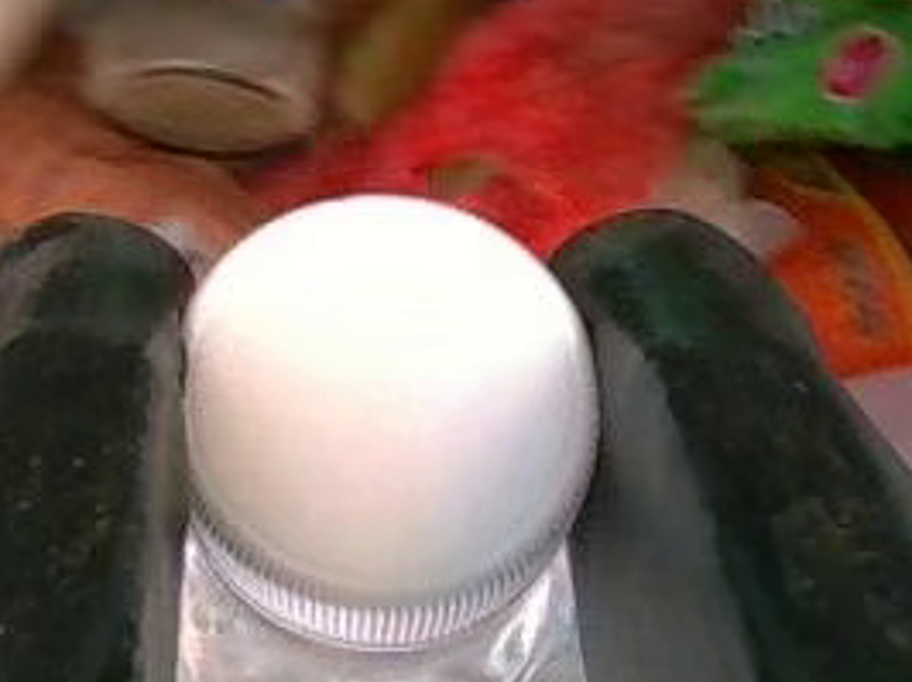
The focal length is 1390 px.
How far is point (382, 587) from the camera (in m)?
0.09
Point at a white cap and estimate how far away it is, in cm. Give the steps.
Location: (385, 361)
Opposite edges: (390, 200), (390, 646)
Apparent size = 646 - 200 = 446 px
Real size ≈ 2.9 cm
Depth = focal length * real size / apparent size = 1390 * 2.9 / 446 = 9.0 cm
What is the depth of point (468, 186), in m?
0.44
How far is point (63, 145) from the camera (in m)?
0.46
